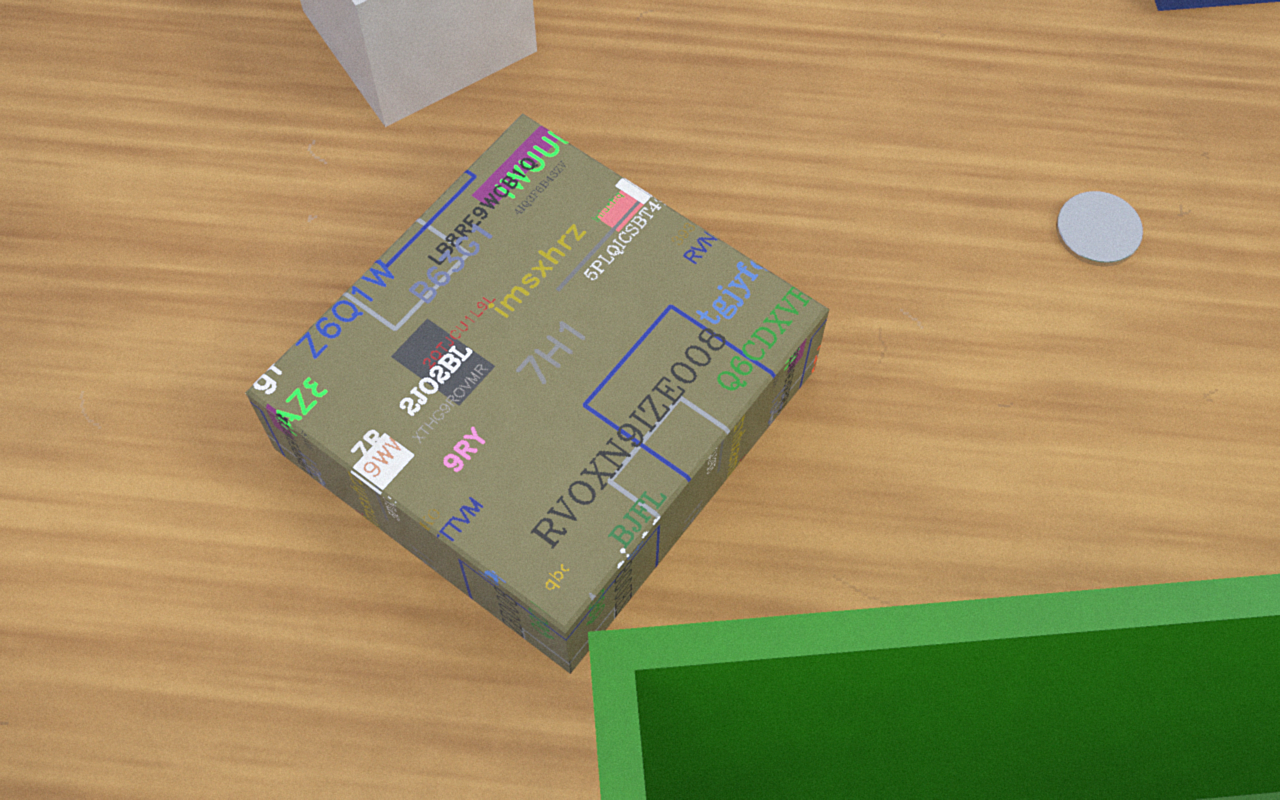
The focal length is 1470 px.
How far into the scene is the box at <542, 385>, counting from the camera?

280 mm.

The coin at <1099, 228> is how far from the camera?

327 mm.

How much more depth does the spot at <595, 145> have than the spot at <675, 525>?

54 mm.

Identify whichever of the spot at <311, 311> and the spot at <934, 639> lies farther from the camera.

The spot at <311, 311>.

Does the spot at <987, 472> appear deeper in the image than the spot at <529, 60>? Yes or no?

No.

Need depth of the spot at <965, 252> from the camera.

327 mm.

